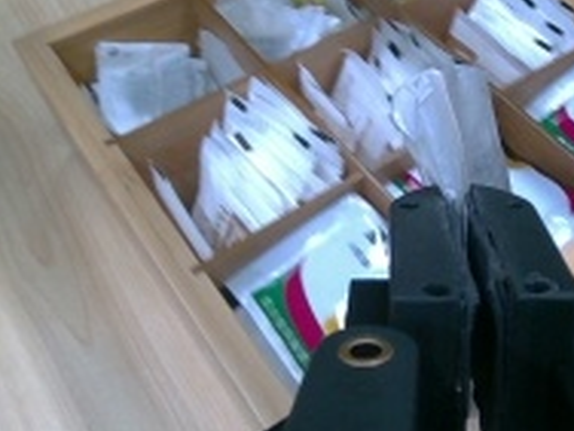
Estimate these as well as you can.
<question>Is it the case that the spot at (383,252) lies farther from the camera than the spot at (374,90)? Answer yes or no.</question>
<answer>No</answer>
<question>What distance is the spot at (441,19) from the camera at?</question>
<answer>309 mm</answer>
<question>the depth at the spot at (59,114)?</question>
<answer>279 mm</answer>
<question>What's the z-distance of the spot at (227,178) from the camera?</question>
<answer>258 mm</answer>
